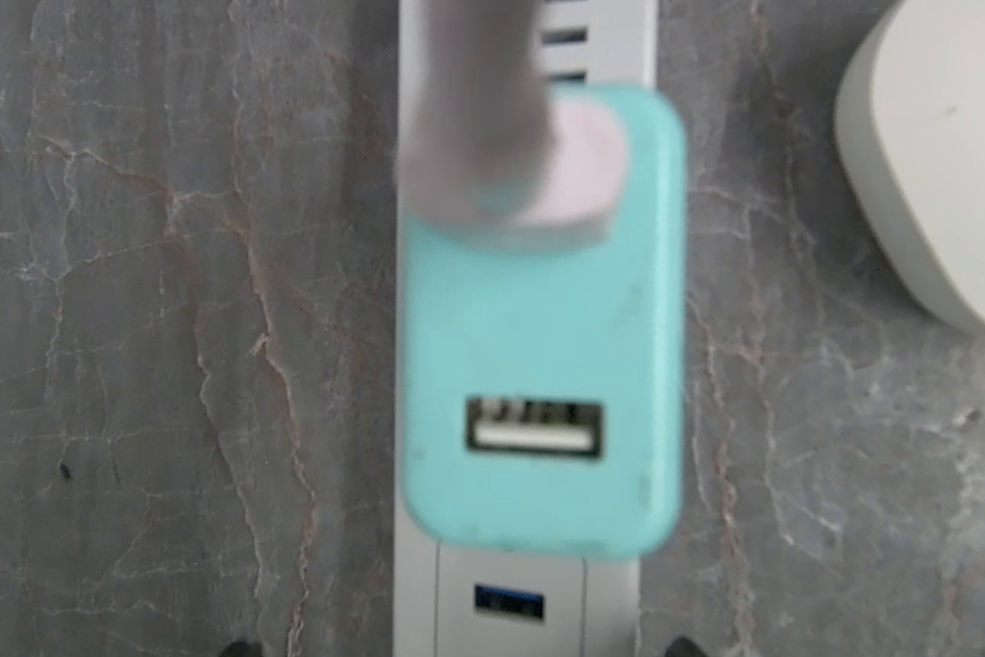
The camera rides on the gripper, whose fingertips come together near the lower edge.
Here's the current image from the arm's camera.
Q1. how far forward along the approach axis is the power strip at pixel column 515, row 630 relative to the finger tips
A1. 0.7 centimetres

